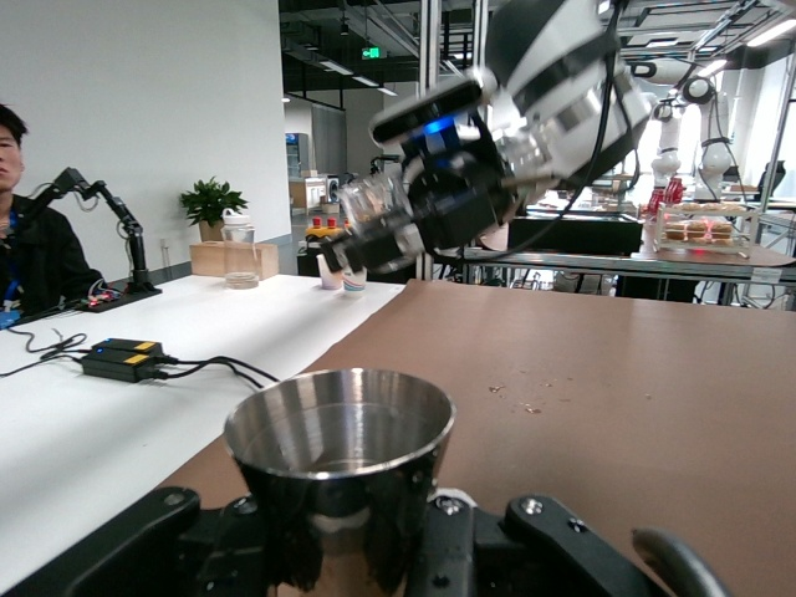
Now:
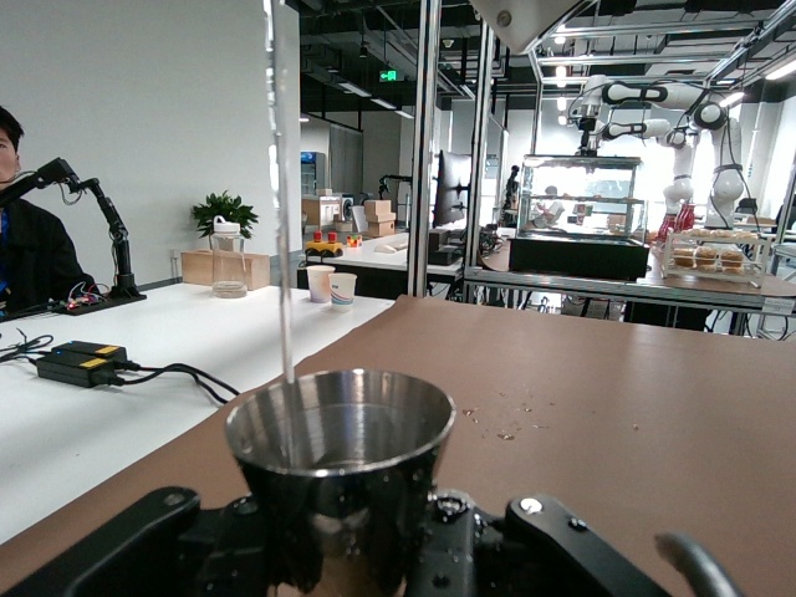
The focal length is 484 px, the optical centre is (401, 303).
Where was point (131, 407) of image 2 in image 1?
[181, 399]
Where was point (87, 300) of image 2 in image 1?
[107, 297]
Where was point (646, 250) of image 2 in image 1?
[639, 226]
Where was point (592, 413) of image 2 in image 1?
[607, 385]
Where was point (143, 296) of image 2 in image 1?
[158, 290]
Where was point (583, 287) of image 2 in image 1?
[581, 264]
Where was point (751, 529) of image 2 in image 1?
[758, 480]
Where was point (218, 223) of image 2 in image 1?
[227, 215]
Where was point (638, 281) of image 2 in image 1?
[632, 256]
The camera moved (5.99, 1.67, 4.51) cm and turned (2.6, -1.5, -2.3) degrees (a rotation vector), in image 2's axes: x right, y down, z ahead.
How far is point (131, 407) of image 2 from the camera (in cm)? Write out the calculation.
In image 1: (181, 399)
Lens distortion: small
Without the rotation = (181, 399) rotated by (-2.6, 1.5, 2.3) degrees = (190, 412)
Shift in x = 190 - 131 = 59 px
Pixels from centre = 190 - 401 = -211 px
Depth = (focal length * move right - pixels from centre * move ahead) / shift = (484 * 5.99 - (-211) * 4.51) / 59 = (2899.16 - (-951.61)) / 59 = 3850.77 / 59 = 65.3 cm
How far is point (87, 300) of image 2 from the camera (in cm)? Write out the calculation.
In image 1: (107, 297)
Lens distortion: small
Without the rotation = (107, 297) rotated by (-2.6, 1.5, 2.3) degrees = (124, 308)
Shift in x = 124 - 87 = 37 px
Pixels from centre = 124 - 401 = -277 px
Depth = (focal length * move right - pixels from centre * move ahead) / shift = (484 * 5.99 - (-277) * 4.51) / 37 = (2899.16 - (-1249.27)) / 37 = 4148.43 / 37 = 112.1 cm
